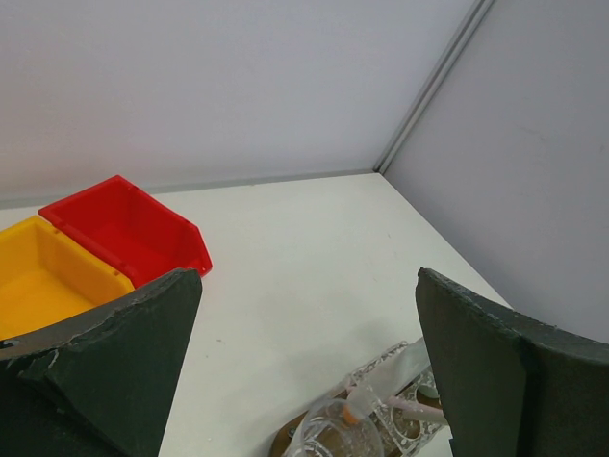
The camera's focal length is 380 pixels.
the spot at pixel [474, 264] compared to the spot at pixel [574, 213], nearer: The spot at pixel [574, 213]
the spot at pixel [492, 270] compared to the spot at pixel [557, 346], nearer: The spot at pixel [557, 346]
the spot at pixel [236, 312] compared to the spot at pixel [360, 444], nearer: The spot at pixel [360, 444]
the spot at pixel [528, 38] distance from viewpoint: 29.2 inches
real distance the spot at pixel [574, 213] to the spot at pixel [360, 444]: 25.2 inches
the spot at pixel [474, 264] / the spot at pixel [528, 38] distance: 19.3 inches
